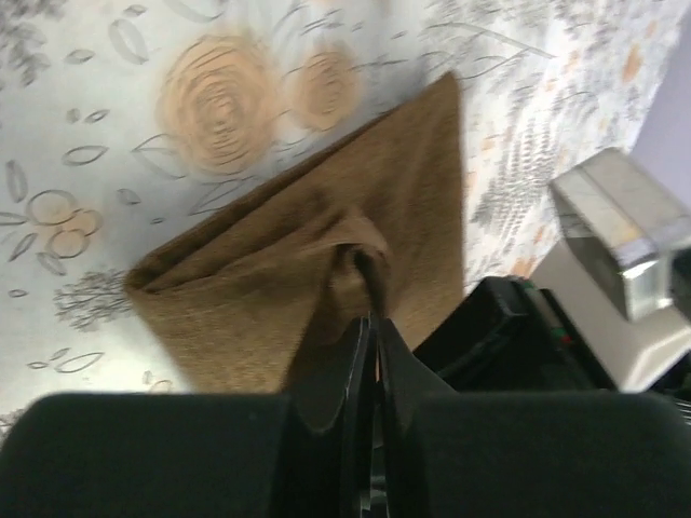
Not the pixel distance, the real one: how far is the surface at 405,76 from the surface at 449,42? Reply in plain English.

About 3.4 cm.

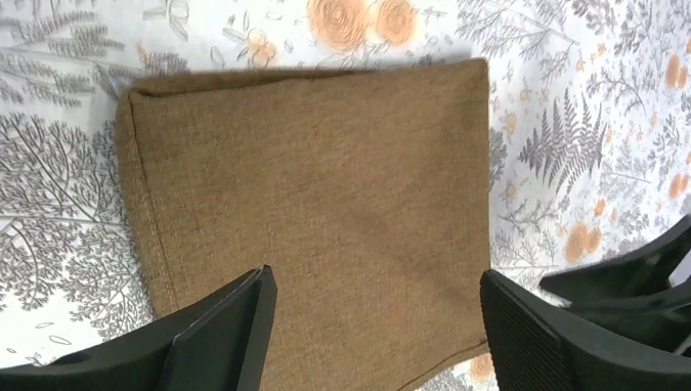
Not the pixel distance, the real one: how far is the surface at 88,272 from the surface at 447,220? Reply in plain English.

About 22.5 cm.

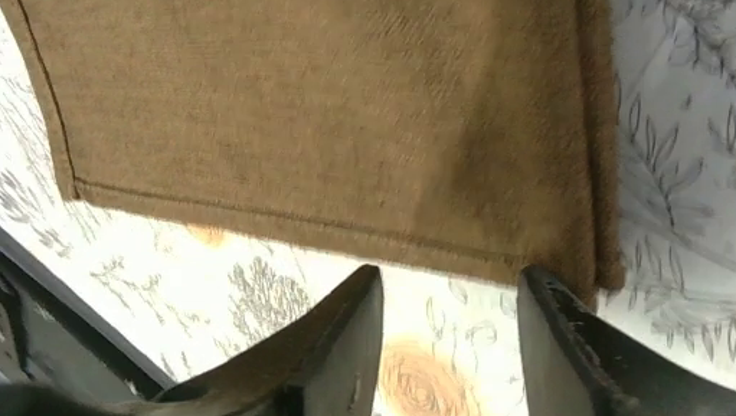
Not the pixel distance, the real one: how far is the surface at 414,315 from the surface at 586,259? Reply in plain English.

About 6.6 cm.

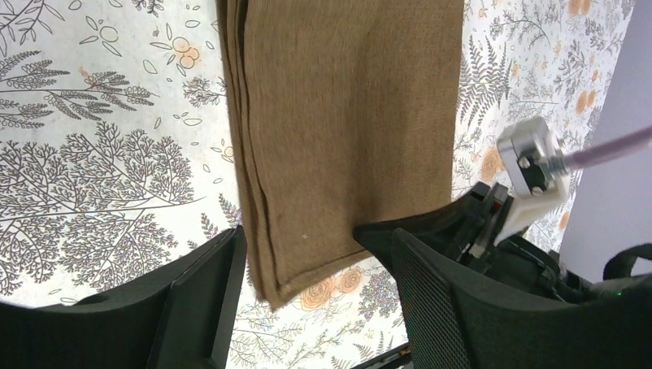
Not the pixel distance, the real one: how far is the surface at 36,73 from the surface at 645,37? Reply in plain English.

About 91.1 cm.

